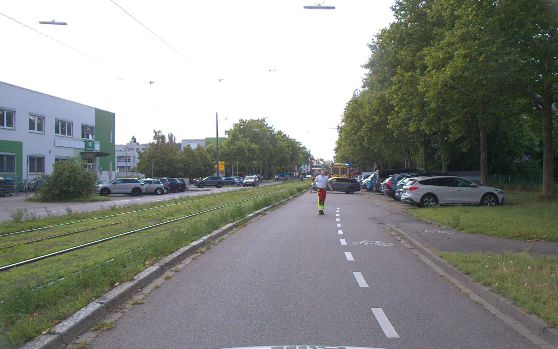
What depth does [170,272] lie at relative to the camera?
7.26 meters

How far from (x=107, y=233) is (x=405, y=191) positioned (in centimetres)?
1426

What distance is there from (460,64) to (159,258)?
52.3 ft

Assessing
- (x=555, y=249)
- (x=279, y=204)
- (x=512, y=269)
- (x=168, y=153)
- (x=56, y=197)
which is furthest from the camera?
(x=168, y=153)

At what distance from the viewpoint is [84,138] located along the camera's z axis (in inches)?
2137

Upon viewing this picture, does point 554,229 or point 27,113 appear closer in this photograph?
point 554,229

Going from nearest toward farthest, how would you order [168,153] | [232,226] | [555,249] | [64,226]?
[555,249]
[232,226]
[64,226]
[168,153]

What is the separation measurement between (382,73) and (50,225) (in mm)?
24647

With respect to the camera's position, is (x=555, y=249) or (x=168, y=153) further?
(x=168, y=153)

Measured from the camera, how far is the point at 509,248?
9.20 metres

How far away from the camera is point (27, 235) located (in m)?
12.3

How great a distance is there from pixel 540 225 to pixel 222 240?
25.4 feet

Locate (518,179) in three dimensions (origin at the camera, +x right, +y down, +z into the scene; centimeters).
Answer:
(2332, 70, 4649)

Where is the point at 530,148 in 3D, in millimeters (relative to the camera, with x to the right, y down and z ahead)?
(24103, -2166, 45841)

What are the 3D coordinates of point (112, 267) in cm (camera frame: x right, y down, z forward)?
(-263, 141, 721)

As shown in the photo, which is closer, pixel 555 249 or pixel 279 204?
pixel 555 249

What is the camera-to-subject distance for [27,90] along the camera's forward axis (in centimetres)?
4416

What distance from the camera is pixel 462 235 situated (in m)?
11.0

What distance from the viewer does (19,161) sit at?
4286 centimetres

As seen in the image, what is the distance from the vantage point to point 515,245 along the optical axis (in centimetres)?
957

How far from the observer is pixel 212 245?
31.7 feet

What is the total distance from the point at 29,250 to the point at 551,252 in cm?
1026

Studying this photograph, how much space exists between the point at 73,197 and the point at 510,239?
29150 millimetres
